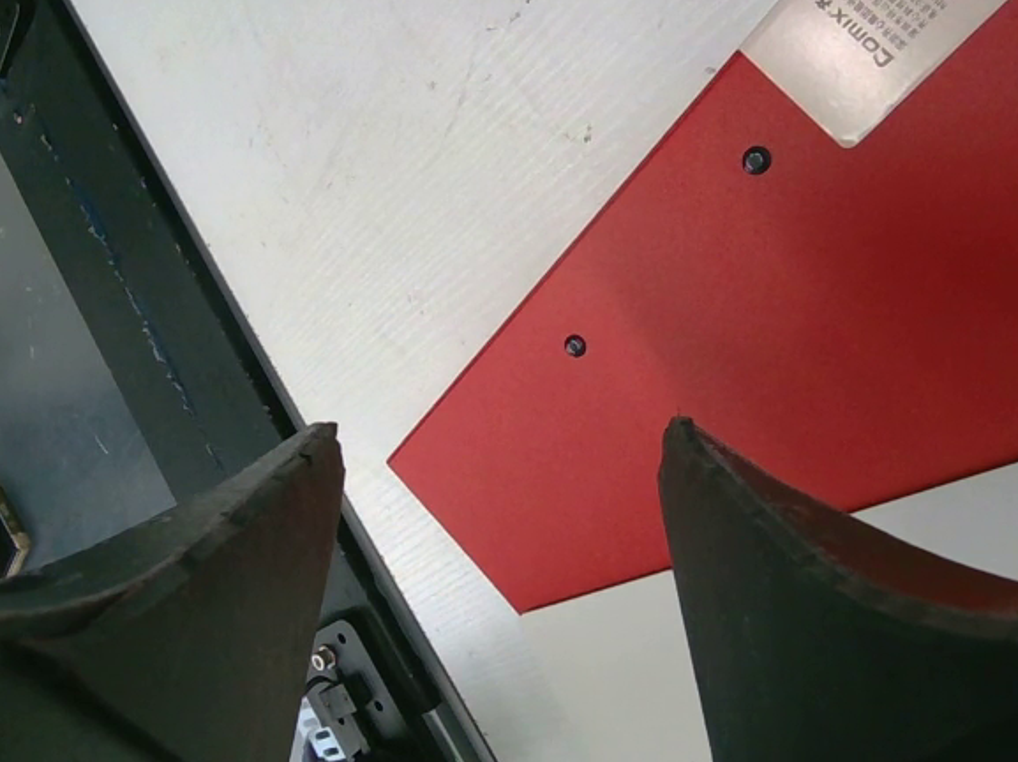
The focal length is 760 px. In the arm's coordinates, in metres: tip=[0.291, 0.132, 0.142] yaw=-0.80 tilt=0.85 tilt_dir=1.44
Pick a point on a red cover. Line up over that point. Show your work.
Red cover: at (913, 307)
Where the gripper would land: (708, 332)
Gap right in the picture ~ 0.056 m
Gap up in the picture ~ 0.014 m
Picture right, in the arm's axes = (cos(yaw), sin(yaw)) = (cos(-0.80), sin(-0.80)) = (0.697, -0.717)
Picture up, in the arm's axes = (-sin(yaw), cos(yaw)) = (0.717, 0.697)
Move = gap right * picture right + gap up * picture up = 0.056 * (0.697, -0.717) + 0.014 * (0.717, 0.697) = (0.049, -0.030) m
Target = tip + move = (0.291, 0.132) + (0.049, -0.030) = (0.340, 0.102) m
Length of the move = sqrt(0.049**2 + (-0.030)**2) = 0.057 m
Lined up before the move (within 0.02 m)? 0.057 >= 0.02, so no
